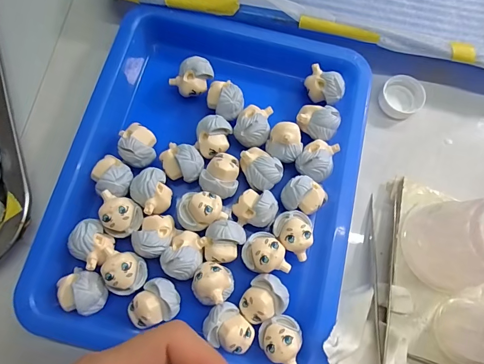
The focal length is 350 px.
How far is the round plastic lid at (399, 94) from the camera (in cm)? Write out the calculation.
Opposite edges: (378, 97), (426, 97)
True size ≈ 3.6 cm
Size in pixels = 426 − 378 = 48 px
Distance from the camera = focal length × true size / size in pixels = 350 × 3.6 / 48 = 26.2 cm
